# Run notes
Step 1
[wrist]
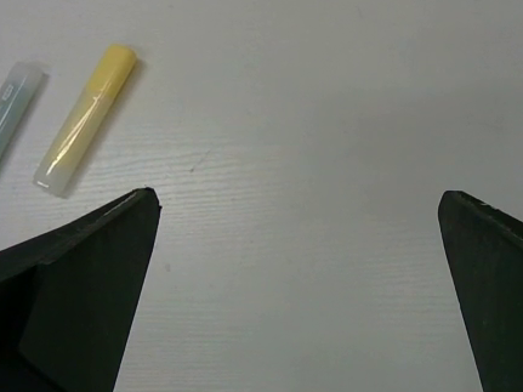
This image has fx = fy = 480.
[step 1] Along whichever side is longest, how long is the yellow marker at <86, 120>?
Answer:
11.6 cm.
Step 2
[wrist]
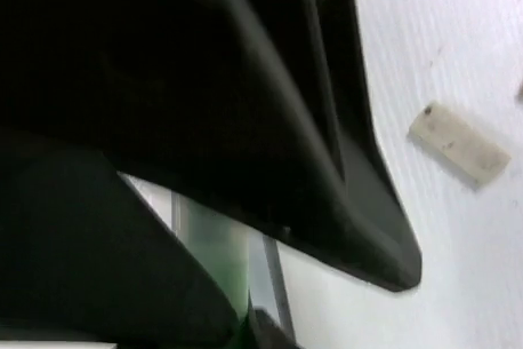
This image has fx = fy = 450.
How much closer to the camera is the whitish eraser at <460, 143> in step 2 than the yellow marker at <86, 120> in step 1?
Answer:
8.5 cm.
